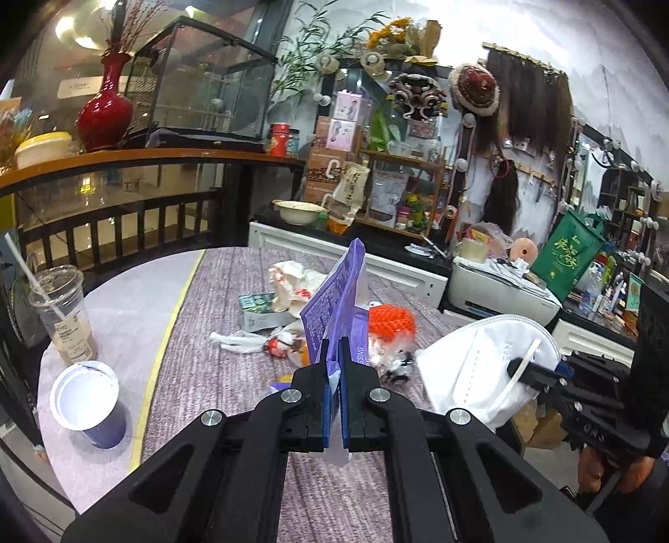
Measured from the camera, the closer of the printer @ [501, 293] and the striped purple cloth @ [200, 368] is the striped purple cloth.
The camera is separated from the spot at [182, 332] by 13.6 inches.
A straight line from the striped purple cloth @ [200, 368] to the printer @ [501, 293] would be 31.4 inches long.
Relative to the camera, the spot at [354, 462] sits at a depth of 8.5 inches.
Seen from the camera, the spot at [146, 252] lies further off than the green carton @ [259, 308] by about 28.3 inches.
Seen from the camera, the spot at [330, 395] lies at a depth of 3.2 inches.
